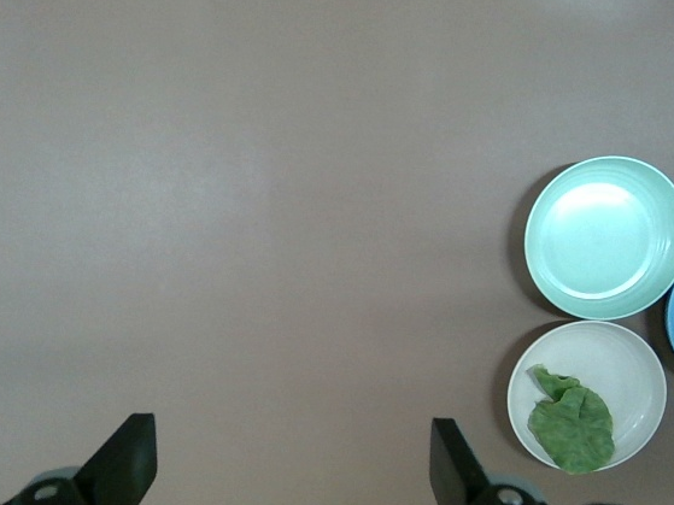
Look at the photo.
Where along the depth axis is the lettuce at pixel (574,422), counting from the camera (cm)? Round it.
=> about 59 cm
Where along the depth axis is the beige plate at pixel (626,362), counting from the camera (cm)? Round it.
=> about 60 cm
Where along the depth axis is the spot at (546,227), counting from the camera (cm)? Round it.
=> about 58 cm
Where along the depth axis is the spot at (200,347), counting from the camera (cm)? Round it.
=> about 60 cm
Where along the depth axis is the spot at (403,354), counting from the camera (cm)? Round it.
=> about 60 cm
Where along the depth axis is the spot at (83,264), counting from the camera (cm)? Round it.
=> about 59 cm
